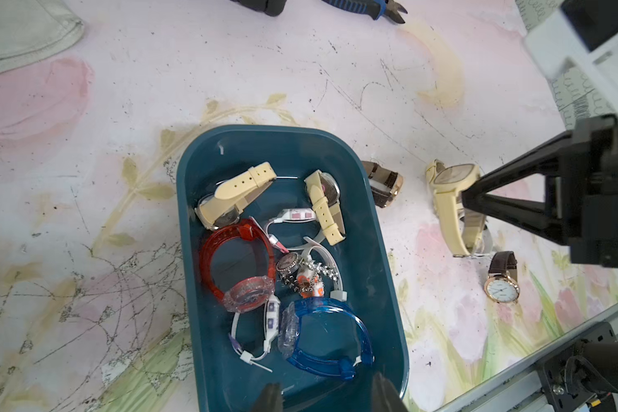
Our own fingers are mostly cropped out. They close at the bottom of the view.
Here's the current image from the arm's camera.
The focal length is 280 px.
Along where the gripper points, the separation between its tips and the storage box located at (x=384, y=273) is 15 centimeters.
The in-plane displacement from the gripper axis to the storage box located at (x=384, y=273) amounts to 5 centimeters to the right and 5 centimeters down.
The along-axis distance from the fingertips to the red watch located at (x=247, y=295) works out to 11 centimeters.
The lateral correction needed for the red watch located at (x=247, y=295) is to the left.
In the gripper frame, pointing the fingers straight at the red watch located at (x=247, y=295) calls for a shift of 6 centimeters to the left and 5 centimeters down.
